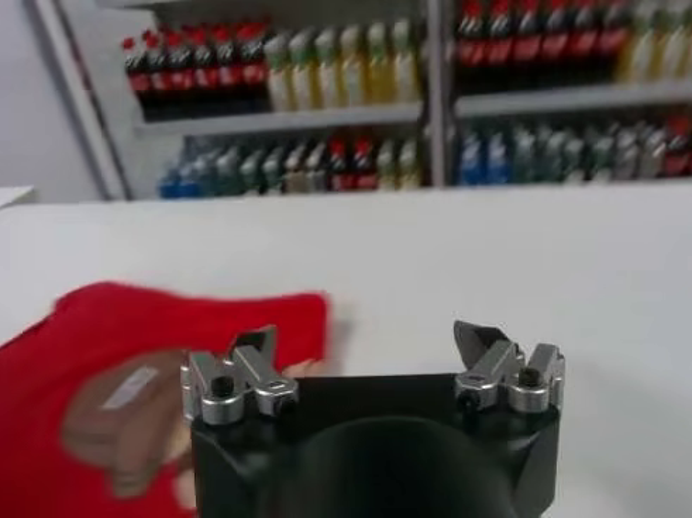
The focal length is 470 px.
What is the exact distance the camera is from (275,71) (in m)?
1.35

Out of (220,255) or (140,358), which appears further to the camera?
(220,255)

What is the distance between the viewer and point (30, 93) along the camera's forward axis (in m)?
2.16

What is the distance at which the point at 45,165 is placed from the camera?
2316 millimetres

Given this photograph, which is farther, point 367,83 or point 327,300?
point 367,83

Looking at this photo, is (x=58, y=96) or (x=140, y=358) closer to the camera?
(x=140, y=358)

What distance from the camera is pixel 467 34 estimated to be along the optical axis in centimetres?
122.0

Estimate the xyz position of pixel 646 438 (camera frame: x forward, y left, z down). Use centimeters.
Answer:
(25.4, -17.3, 10.3)

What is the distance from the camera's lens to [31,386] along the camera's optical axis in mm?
356

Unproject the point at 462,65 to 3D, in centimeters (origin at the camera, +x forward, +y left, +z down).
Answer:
(125.4, -32.0, -52.7)

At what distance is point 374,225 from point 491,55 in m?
0.94

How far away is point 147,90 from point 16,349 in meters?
1.24

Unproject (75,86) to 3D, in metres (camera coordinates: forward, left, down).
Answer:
(2.120, 1.178, -0.754)

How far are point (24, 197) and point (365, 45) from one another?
3.040 feet

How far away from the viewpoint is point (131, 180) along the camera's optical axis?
60.68 inches

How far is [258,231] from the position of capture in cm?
55.3

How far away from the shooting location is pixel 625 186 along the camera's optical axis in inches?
20.93

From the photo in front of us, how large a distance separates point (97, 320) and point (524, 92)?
3.953 feet

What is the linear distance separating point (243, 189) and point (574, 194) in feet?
3.89

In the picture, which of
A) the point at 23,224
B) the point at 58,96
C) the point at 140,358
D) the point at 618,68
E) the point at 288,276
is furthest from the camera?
the point at 58,96

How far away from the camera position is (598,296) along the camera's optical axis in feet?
1.21

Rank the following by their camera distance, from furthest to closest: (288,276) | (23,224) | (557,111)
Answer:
(557,111) > (23,224) > (288,276)

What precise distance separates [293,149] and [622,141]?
1024 mm
